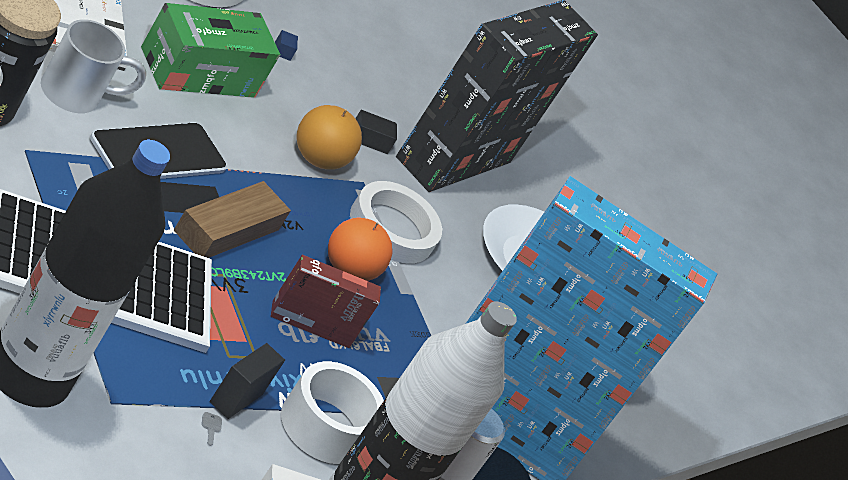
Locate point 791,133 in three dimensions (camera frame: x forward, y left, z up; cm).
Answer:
(357.5, -49.1, 14.2)

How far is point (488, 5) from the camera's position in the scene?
3443 millimetres

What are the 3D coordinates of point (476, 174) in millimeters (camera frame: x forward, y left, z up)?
(3168, -62, 78)

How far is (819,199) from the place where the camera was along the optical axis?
11.458 feet

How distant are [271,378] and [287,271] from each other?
208 millimetres

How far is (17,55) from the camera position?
9.009 feet

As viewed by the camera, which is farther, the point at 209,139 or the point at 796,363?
the point at 796,363

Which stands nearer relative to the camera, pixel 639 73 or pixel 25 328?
pixel 25 328

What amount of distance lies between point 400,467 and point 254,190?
0.46m

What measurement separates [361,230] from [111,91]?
316 millimetres

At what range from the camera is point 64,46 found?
2866 millimetres

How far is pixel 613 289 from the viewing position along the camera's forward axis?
8.807 ft

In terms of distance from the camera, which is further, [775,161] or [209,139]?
[775,161]

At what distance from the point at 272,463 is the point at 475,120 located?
1.813 ft

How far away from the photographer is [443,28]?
132.15 inches

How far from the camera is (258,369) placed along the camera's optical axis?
2.66 metres

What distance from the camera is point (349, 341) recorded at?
2.83 m
